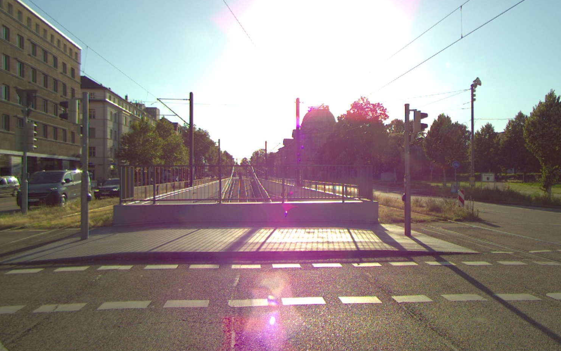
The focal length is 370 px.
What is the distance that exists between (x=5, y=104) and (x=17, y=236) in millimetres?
40682

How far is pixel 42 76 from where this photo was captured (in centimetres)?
4918

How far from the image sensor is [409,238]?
8542mm

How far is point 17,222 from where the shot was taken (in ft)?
37.8

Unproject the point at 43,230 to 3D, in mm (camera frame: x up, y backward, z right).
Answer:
(-1401, -10246, -6317)

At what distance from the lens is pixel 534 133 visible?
24765 mm

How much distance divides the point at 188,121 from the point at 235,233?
66.7ft

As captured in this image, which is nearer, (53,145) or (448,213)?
(448,213)

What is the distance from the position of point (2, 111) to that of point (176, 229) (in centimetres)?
4302

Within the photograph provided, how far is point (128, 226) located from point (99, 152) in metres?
67.7

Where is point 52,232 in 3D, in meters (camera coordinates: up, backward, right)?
(-1.37, -9.74, -5.78)

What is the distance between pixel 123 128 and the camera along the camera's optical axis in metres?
71.9

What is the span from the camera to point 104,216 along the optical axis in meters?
11.6

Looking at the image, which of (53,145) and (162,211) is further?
(53,145)

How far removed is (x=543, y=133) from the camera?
25252 millimetres

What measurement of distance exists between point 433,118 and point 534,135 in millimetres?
14935

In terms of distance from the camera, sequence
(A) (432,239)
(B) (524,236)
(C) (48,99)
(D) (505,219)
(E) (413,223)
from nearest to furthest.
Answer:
(A) (432,239) → (B) (524,236) → (E) (413,223) → (D) (505,219) → (C) (48,99)

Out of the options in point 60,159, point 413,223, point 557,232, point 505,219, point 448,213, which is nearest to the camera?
point 557,232

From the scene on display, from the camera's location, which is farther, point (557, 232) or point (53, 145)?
point (53, 145)

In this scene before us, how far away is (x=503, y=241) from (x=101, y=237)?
358 inches

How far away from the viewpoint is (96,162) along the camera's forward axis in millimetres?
70775

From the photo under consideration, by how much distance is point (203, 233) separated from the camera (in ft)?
28.1

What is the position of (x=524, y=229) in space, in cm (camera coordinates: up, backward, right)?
(-146, -1030, 694)
